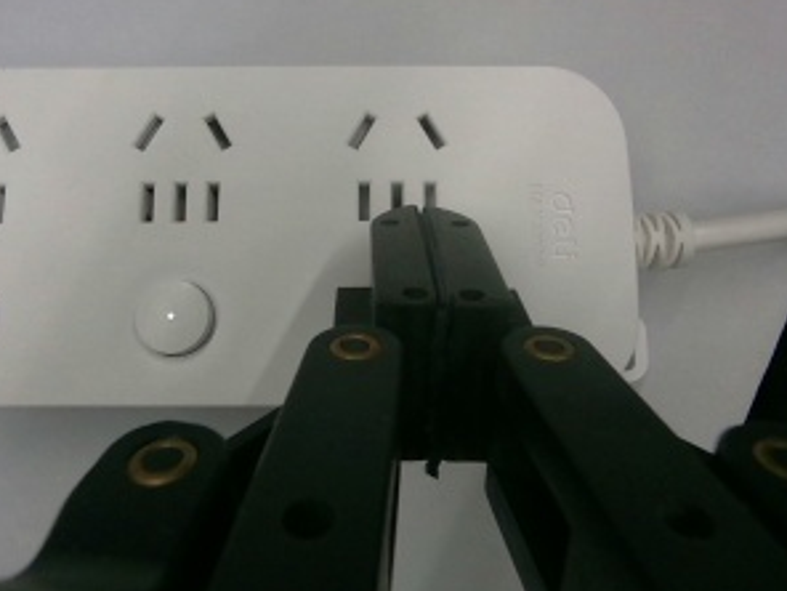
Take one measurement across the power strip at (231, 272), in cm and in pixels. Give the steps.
True size ≈ 6.6 cm
Opposite edges: (231, 70), (231, 403)
Size in the image = 403 − 70 = 333 px
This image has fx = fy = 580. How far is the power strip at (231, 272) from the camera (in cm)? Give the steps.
Depth = focal length × true size / size in the image = 580 × 6.6 / 333 = 11.5 cm
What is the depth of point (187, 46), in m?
0.150
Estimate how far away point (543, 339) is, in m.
0.079
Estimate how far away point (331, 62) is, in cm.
14.9
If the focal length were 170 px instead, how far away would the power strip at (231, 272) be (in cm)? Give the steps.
Depth = focal length × true size / size in the image = 170 × 6.6 / 333 = 3.4 cm
